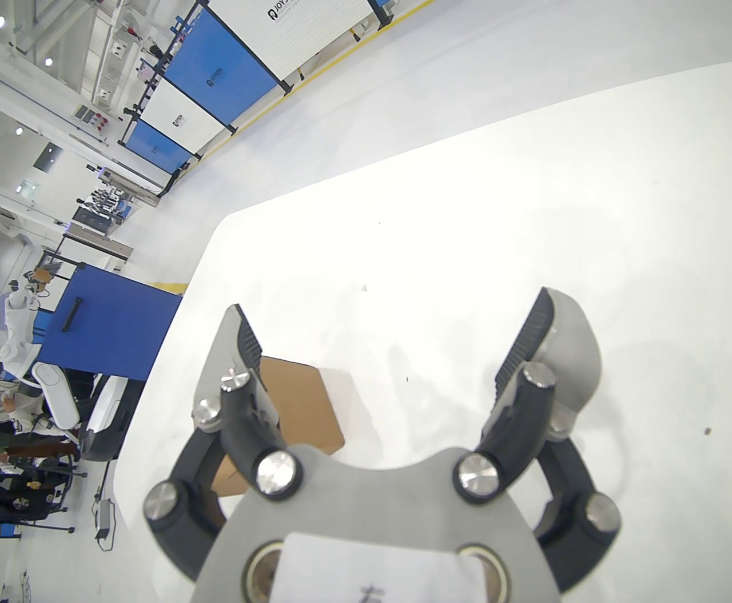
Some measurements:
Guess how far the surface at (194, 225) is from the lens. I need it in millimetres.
It's 3074 mm away.

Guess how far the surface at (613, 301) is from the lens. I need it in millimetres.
It's 163 mm away.

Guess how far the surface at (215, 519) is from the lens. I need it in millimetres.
It's 64 mm away.

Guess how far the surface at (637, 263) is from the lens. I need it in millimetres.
It's 163 mm away.

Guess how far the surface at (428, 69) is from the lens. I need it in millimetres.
It's 1618 mm away.

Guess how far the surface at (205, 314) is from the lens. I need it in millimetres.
It's 499 mm away.

